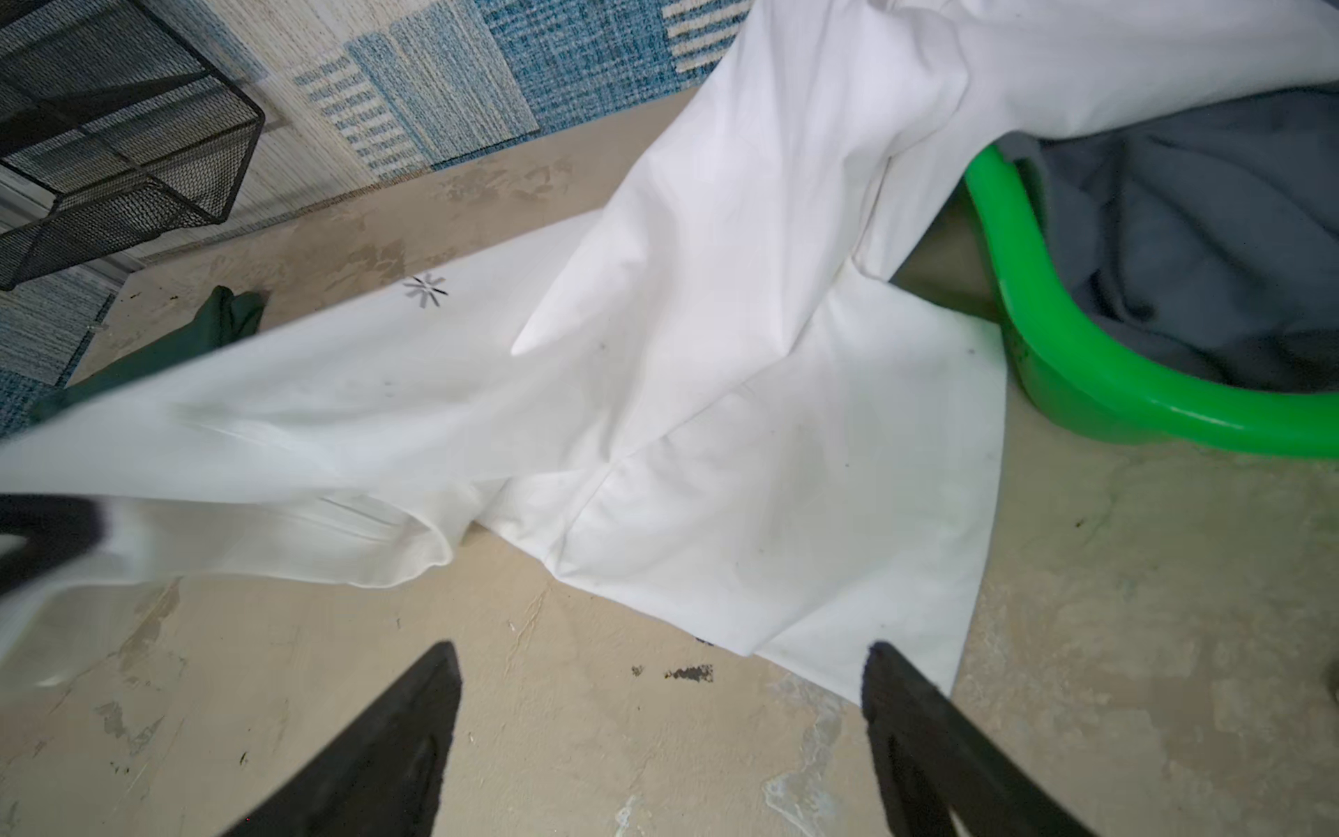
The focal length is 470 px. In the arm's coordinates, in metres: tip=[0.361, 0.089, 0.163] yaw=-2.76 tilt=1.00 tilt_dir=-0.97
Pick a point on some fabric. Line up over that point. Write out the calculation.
Fabric: pixel (667, 388)
Going straight down, the gripper lands at: (758, 683)
Error right in the picture ≈ -0.034 m
Error up in the picture ≈ 0.136 m
Picture right, in the arm's axes = (cos(yaw), sin(yaw)) = (cos(-2.76), sin(-2.76)) = (-0.928, -0.372)
Picture up, in the arm's axes = (-sin(yaw), cos(yaw)) = (0.372, -0.928)
Move = error right · picture right + error up · picture up = -0.034 · (-0.928, -0.372) + 0.136 · (0.372, -0.928) = (0.082, -0.114) m
Target = tip + move = (0.361, 0.089) + (0.082, -0.114) = (0.443, -0.025) m
Length of the move = √(0.082² + (-0.114)²) = 0.140 m
Lined up to begin with (within 0.02 m)? 0.140 ≥ 0.02, so no
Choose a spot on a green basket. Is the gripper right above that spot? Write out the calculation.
Green basket: pixel (1099, 390)
Going straight down, the gripper lands at: (758, 683)
Error right in the picture ≈ 0.124 m
Error up in the picture ≈ 0.074 m
Picture right, in the arm's axes = (cos(yaw), sin(yaw)) = (cos(-2.76), sin(-2.76)) = (-0.928, -0.372)
Picture up, in the arm's axes = (-sin(yaw), cos(yaw)) = (0.372, -0.928)
Move = error right · picture right + error up · picture up = 0.124 · (-0.928, -0.372) + 0.074 · (0.372, -0.928) = (-0.088, -0.115) m
Target = tip + move = (0.361, 0.089) + (-0.088, -0.115) = (0.273, -0.026) m
Length of the move = √((-0.088)² + (-0.115)²) = 0.145 m
Lined up (within 0.02 m)? 0.145 ≥ 0.02, so no
